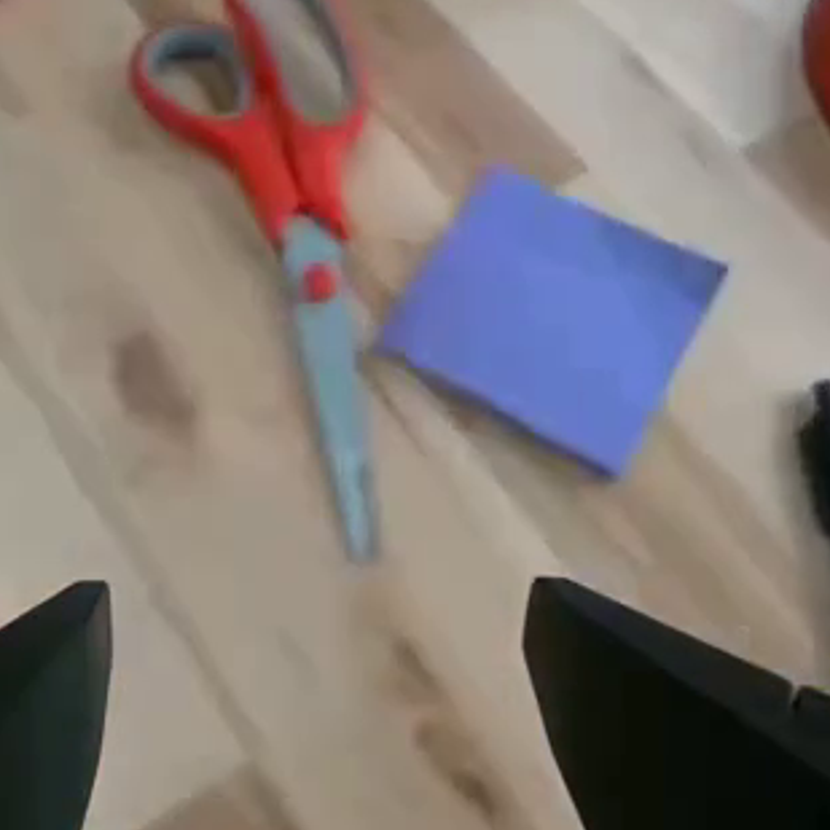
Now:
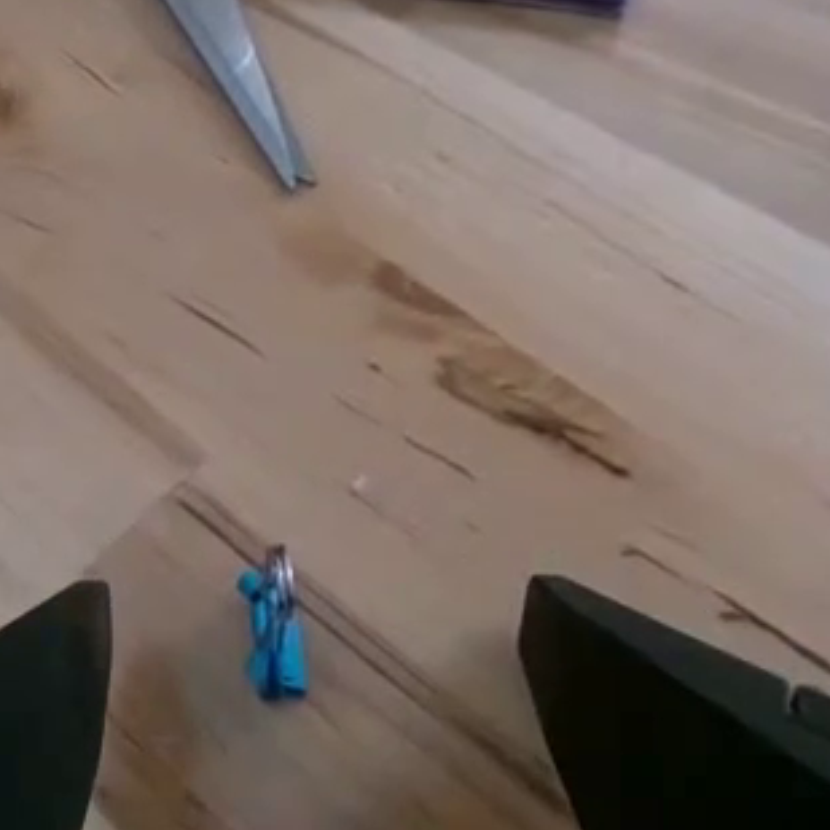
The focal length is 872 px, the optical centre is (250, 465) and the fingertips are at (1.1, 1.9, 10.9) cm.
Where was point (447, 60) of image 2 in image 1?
[484, 478]
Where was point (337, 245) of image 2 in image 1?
[379, 618]
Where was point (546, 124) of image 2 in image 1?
[533, 555]
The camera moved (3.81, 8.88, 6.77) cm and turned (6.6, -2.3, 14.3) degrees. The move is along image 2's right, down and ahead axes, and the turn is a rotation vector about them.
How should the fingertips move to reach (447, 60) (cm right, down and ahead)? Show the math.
Match in image 1: (484, 478)
Lens distortion: small
Corrected for the turn = (484, 478) rotated by (-6.6, 2.3, -14.3) degrees = (531, 515)
Disparity in y = 515 - 60 = 455 px
Pixels from centre = 515 - 465 = 50 px
Depth = (focal length * move down - pixels from centre * move ahead) / disparity = (872 * 8.88 - 50 * 6.77) / 455 = (7743.36 - 338.5) / 455 = 7404.86 / 455 = 16.3 cm
Right of the camera = (x - centre x) * depth / focal length = (447 - 250) * 16.3 / 872 = 3.7 cm
Down from the camera = (y - centre y) * depth / focal length = (60 - 465) * 16.3 / 872 = -7.6 cm
From the fingertips = (right, down, depth) - fingertips = (3.7, -7.6, 16.3) - (1.1, 1.9, 10.9) = (2.6, -9.5, 5.4) cm
Between the fingers? no
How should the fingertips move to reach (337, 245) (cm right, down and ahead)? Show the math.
Match in image 1: (379, 618)
Lens distortion: small
Corrected for the turn = (379, 618) rotated by (-6.6, 2.3, -14.3) degrees = (466, 682)
Disparity in y = 682 - 245 = 437 px
Pixels from centre = 682 - 465 = 217 px
Depth = (focal length * move down - pixels from centre * move ahead) / disparity = (872 * 8.88 - 217 * 6.77) / 437 = (7743.36 - 1469.09) / 437 = 6274.27 / 437 = 14.4 cm
Right of the camera = (x - centre x) * depth / focal length = (337 - 250) * 14.4 / 872 = 1.4 cm
Down from the camera = (y - centre y) * depth / focal length = (245 - 465) * 14.4 / 872 = -3.6 cm
From the fingertips = (right, down, depth) - fingertips = (1.4, -3.6, 14.4) - (1.1, 1.9, 10.9) = (0.3, -5.5, 3.5) cm
Between the fingers? no
